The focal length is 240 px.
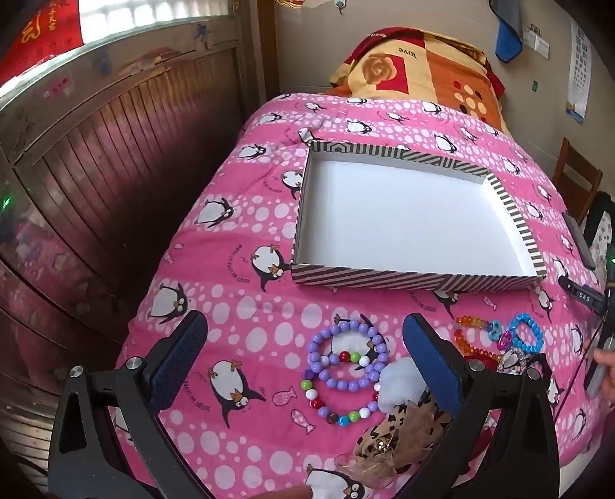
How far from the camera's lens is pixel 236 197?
309mm

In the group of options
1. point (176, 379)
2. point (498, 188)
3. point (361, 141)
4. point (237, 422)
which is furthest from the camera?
point (361, 141)

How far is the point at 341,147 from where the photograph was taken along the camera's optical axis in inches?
13.46

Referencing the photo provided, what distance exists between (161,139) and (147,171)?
0.070 m

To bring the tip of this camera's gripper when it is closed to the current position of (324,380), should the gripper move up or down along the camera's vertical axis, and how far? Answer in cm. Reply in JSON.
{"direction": "down", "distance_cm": 7.0}

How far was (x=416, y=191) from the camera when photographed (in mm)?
319

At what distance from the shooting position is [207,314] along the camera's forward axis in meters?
0.213

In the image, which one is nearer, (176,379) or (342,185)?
(176,379)

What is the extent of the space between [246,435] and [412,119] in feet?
2.047

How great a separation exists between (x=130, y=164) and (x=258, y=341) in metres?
0.337

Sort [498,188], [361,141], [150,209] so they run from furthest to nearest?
[361,141], [150,209], [498,188]

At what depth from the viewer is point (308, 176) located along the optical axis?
0.306 meters

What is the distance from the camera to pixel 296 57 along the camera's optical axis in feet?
2.119

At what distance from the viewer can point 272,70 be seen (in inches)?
25.88

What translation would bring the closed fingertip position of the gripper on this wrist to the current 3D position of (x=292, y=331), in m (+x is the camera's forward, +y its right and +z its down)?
(0.076, -0.010, 0.038)

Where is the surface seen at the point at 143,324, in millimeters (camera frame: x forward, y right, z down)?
(205, -174, 79)

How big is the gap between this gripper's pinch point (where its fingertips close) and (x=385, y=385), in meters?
0.090

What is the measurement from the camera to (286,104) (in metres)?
0.485

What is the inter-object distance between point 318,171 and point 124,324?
16.15 inches

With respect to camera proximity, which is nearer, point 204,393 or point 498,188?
point 204,393

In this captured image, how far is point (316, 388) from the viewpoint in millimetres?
175

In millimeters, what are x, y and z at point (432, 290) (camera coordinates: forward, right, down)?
(227, 138, 42)

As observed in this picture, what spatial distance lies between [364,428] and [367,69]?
2.537ft

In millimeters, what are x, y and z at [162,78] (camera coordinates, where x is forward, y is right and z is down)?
(287, -257, -314)

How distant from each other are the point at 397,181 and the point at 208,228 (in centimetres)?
27.7

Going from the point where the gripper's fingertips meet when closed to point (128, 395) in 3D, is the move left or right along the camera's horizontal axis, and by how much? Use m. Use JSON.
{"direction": "left", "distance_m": 0.053}

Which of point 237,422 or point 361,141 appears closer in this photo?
point 237,422
